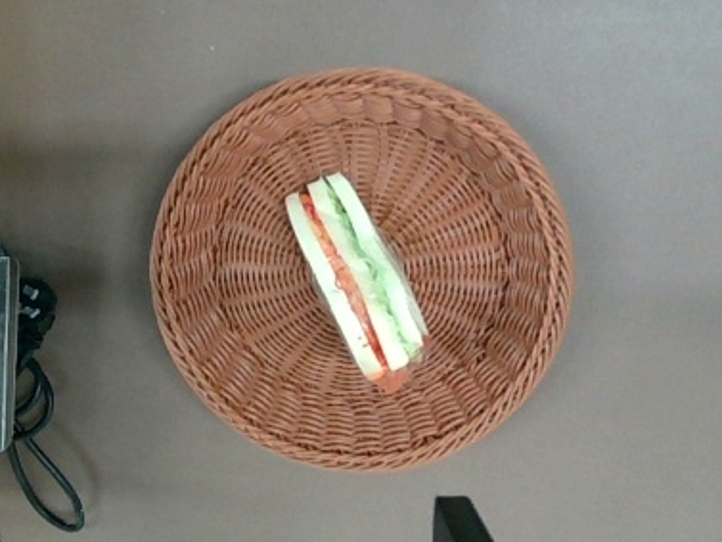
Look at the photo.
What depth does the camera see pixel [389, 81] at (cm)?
About 47.8 centimeters.
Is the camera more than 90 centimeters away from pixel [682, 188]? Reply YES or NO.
NO
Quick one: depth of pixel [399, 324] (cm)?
Depth: 46.5 centimeters.
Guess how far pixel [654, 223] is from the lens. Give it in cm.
The depth is 55.7 centimeters.
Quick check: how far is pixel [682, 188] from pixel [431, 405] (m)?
They're about 0.242 meters apart.
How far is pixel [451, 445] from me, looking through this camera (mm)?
I'd say 551 millimeters.
